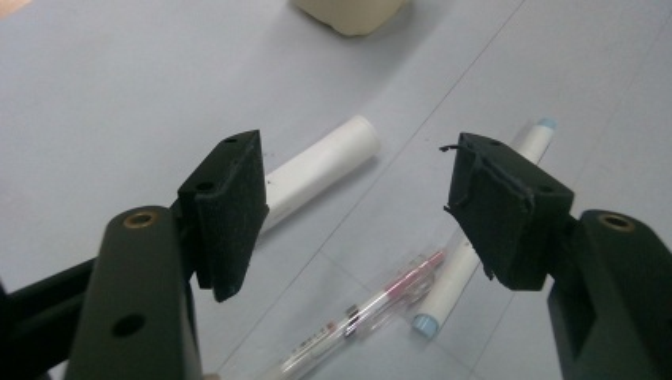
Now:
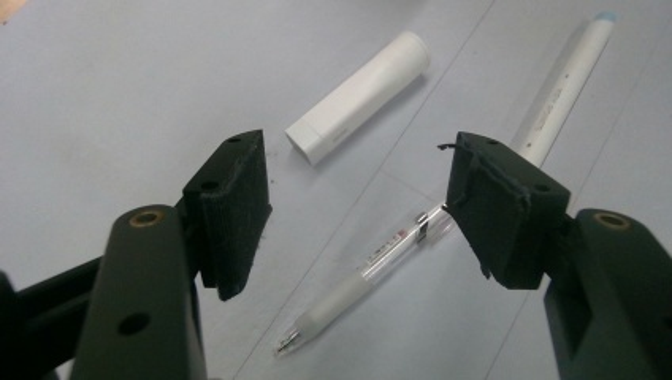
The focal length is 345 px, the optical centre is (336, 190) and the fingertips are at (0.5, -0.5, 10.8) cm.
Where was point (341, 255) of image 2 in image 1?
[267, 342]
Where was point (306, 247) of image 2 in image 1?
[231, 330]
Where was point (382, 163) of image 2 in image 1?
[323, 245]
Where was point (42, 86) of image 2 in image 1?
out of view
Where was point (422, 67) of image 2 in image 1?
[372, 150]
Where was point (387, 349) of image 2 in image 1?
out of view
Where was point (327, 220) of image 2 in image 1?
[257, 302]
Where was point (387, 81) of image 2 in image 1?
[335, 162]
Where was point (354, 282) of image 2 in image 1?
[275, 376]
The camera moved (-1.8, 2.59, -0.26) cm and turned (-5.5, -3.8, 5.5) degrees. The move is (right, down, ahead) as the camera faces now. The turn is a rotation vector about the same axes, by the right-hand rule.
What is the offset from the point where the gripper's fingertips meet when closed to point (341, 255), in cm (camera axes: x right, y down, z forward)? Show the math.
Same point in image 1: (267, 342)
Lens distortion: small
With the camera's turn undone = (267, 342) rotated by (5.5, 3.8, -5.5) degrees = (305, 307)
Shift in y = 307 − 255 = 52 px
Pixels from centre = 307 − 190 = 117 px
Depth = (focal length × move down − pixels from centre × move ahead) / shift = (345 × 2.59 − 117 × (-0.26)) / 52 = (893.55 − (-30.42)) / 52 = 923.97 / 52 = 17.8 cm
Right of the camera = (x − centre x) × depth / focal length = (341 − 336) × 17.8 / 345 = 0.3 cm
Down from the camera = (y − centre y) × depth / focal length = (255 − 190) × 17.8 / 345 = 3.4 cm
From the fingertips = (right, down, depth) − fingertips = (0.3, 3.4, 17.8) − (0.5, -0.5, 10.8) = (-0.2, 3.9, 7.0) cm
If I closed now, would that point be between the fingertips? no
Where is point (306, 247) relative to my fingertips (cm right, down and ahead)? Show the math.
Same point in image 1: (231, 330)
Lens distortion: small
With the camera's turn undone = (231, 330) rotated by (5.5, 3.8, -5.5) degrees = (270, 299)
Shift in y = 299 − 247 = 52 px
Pixels from centre = 299 − 190 = 109 px
Depth = (focal length × move down − pixels from centre × move ahead) / shift = (345 × 2.59 − 109 × (-0.26)) / 52 = (893.55 − (-28.34)) / 52 = 921.89 / 52 = 17.7 cm
Right of the camera = (x − centre x) × depth / focal length = (306 − 336) × 17.7 / 345 = -1.5 cm
Down from the camera = (y − centre y) × depth / focal length = (247 − 190) × 17.7 / 345 = 2.9 cm
From the fingertips = (right, down, depth) − fingertips = (-1.5, 2.9, 17.7) − (0.5, -0.5, 10.8) = (-2.0, 3.4, 6.9) cm
If I closed now, would that point be between the fingertips? no
